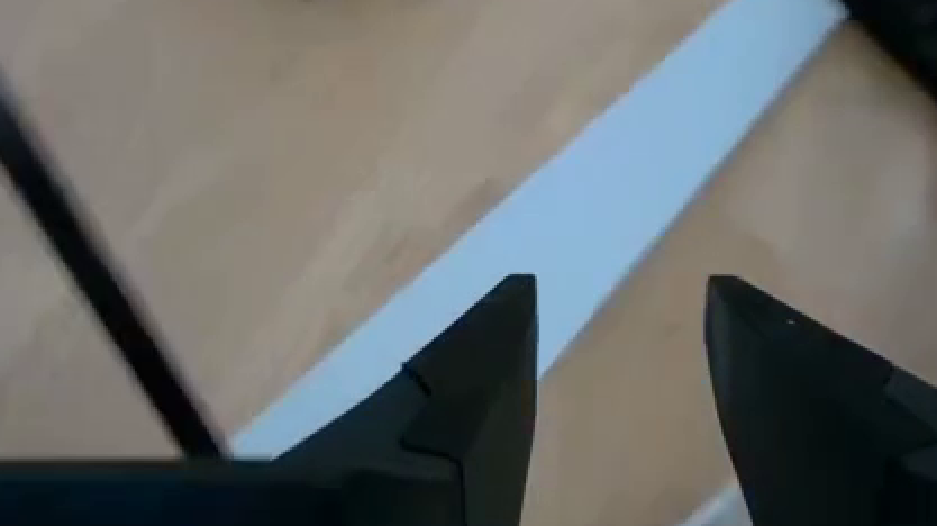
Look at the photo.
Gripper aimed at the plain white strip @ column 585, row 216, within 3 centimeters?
no
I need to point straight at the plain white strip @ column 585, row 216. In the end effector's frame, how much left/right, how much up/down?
left by 0.2 centimeters, then down by 5.1 centimeters
